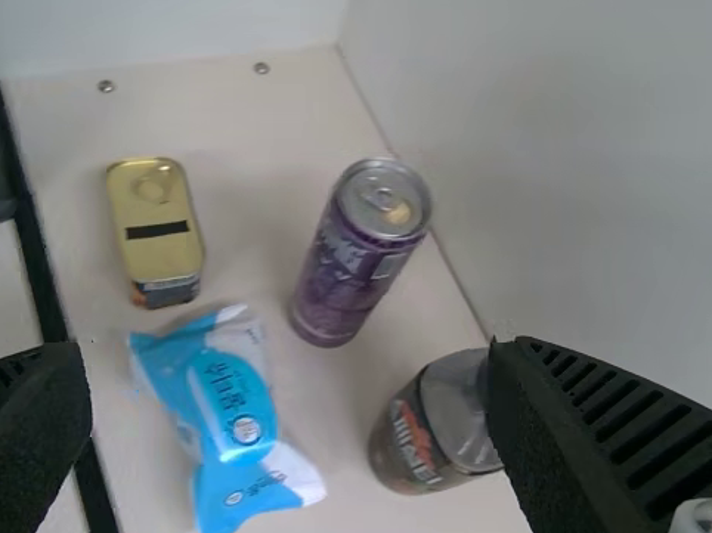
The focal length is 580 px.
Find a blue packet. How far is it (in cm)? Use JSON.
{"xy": [204, 369], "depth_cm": 35.1}
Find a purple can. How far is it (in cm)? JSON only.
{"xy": [375, 219], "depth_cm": 30.9}
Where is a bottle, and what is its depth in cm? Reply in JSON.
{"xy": [432, 443], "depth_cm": 31.1}
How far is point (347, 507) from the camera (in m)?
0.39
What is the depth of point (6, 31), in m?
0.44
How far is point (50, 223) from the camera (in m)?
0.43
